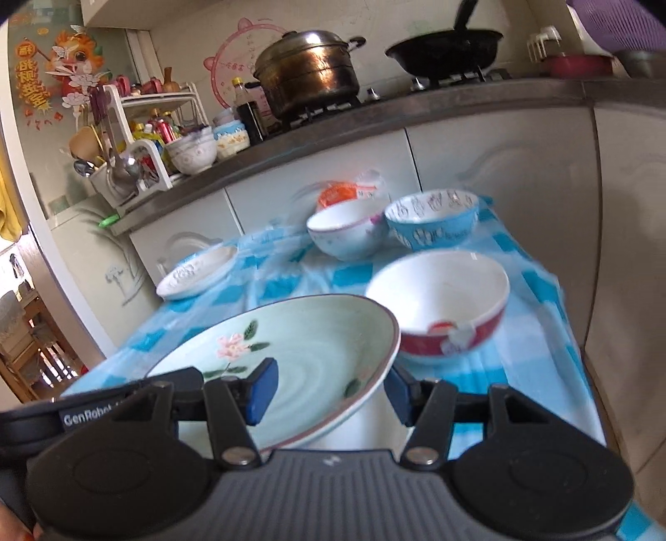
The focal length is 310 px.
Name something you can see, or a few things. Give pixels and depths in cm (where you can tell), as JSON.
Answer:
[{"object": "red-and-white bowl", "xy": [441, 300], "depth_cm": 25.3}, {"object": "blue cartoon bowl", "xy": [433, 220]}, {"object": "white purple-rimmed bowl", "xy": [345, 232], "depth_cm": 37.2}]

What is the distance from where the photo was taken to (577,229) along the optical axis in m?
0.48

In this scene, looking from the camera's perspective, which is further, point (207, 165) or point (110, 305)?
point (110, 305)

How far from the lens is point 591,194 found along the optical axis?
0.43 m

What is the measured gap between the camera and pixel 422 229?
1.016ft

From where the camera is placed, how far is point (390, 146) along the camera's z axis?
497mm

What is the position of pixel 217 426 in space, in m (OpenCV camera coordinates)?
(-0.027, 0.032, 0.066)

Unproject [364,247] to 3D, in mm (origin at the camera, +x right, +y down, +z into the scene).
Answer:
(42, -57, 392)

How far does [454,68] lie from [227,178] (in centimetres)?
55.6

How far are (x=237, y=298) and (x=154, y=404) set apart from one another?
36.0cm

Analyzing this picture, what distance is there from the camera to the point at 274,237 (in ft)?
1.94

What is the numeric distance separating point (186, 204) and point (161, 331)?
14.13 inches

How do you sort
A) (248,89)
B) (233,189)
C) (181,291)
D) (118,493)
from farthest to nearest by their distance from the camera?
1. (248,89)
2. (233,189)
3. (181,291)
4. (118,493)

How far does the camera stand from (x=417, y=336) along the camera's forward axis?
180mm

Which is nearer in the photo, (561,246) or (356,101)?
(561,246)

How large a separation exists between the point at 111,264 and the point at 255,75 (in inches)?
25.97

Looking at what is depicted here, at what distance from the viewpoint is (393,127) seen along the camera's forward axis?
471 mm

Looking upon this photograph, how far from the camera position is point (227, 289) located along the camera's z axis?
1.521 feet
